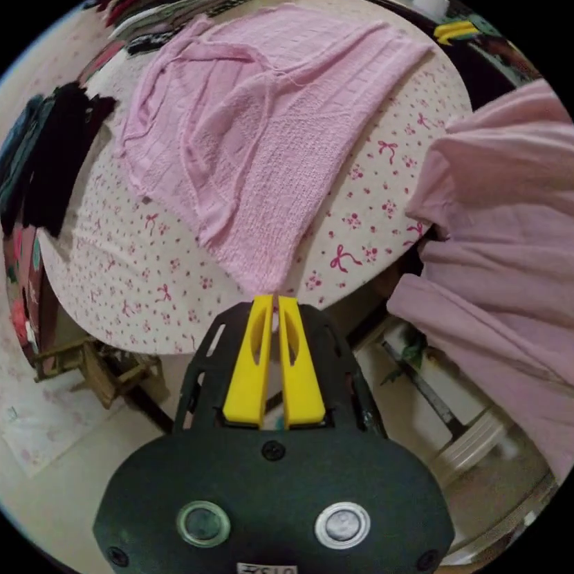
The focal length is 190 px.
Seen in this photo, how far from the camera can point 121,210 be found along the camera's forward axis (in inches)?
10.62

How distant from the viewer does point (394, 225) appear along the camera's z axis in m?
0.22

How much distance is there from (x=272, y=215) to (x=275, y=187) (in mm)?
36

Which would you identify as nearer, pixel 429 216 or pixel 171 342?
pixel 429 216

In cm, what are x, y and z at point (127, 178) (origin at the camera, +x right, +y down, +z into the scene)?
(-29.9, -21.4, 26.3)

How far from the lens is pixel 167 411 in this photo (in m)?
1.47

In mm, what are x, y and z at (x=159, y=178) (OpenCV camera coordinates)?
(-208, -185, 254)

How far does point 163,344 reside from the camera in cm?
28.3

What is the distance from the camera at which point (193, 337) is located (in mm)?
272

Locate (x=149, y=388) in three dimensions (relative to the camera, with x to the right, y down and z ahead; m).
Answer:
(-1.373, 0.994, 1.470)

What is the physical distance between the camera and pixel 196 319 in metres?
0.27

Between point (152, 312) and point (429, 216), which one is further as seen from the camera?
point (152, 312)

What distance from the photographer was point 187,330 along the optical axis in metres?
0.27

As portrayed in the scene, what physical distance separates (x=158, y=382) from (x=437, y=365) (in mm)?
2034

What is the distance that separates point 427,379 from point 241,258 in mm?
547

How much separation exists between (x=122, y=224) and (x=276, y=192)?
295 mm

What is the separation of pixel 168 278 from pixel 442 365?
2.120ft

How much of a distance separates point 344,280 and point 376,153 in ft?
0.59

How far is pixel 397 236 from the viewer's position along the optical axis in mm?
222

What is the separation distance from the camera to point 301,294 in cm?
24.5
